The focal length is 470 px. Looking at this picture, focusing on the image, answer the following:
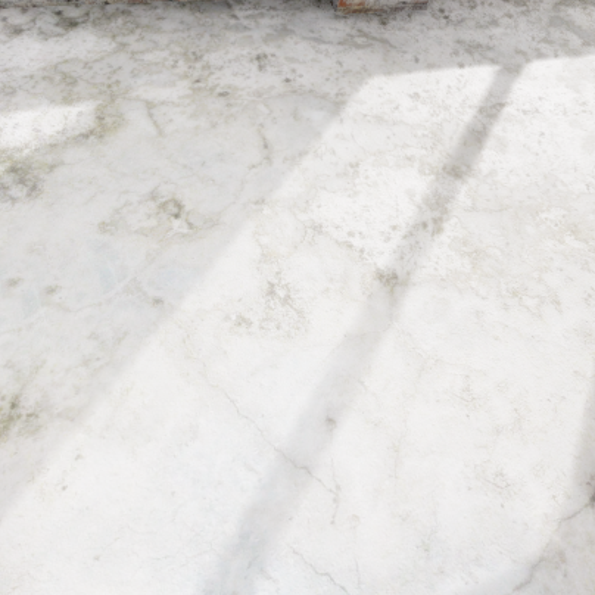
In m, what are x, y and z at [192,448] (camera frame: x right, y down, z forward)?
(-0.32, 0.46, 1.58)

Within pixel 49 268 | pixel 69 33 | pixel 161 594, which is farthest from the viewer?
pixel 69 33

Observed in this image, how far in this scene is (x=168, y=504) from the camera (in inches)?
59.7

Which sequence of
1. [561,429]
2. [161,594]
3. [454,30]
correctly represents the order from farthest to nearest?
[454,30] > [561,429] > [161,594]

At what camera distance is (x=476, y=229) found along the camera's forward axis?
2.01 m

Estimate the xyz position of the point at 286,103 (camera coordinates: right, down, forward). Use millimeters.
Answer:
(-48, -969, 2255)

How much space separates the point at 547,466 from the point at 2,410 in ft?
5.80

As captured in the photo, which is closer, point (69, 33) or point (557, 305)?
point (557, 305)

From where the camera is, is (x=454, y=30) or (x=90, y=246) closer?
(x=90, y=246)

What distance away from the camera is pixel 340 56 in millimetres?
2443

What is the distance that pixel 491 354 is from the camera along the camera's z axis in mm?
1768

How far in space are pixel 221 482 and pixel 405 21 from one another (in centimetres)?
264

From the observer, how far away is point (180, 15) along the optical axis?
8.15 feet

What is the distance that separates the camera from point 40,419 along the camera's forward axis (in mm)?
1595

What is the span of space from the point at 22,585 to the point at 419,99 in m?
2.43

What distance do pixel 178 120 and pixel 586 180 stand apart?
6.60 ft

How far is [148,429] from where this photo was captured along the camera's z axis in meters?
1.60

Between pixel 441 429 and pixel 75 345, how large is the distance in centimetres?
127

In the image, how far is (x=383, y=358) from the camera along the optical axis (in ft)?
5.70

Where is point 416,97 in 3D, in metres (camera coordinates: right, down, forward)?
(0.64, -1.07, 2.35)

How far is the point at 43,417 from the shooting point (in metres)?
1.60

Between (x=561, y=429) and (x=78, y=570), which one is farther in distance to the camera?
(x=561, y=429)

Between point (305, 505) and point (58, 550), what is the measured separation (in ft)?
2.24
